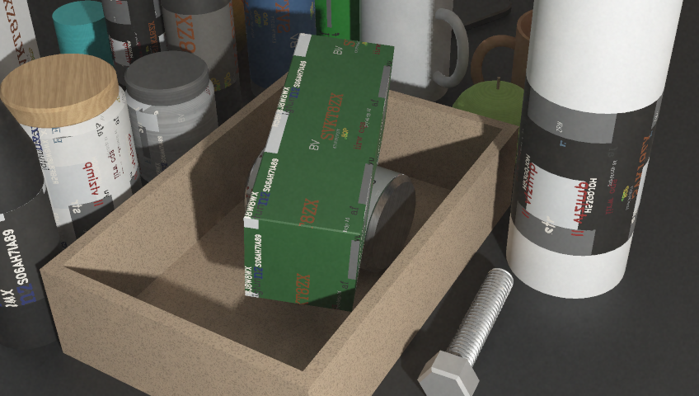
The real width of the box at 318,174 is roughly 7.1 cm.
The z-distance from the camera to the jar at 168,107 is 73.8 cm.
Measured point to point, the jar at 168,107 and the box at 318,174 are 20.1 cm apart.
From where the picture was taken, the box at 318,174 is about 58.8 cm away.
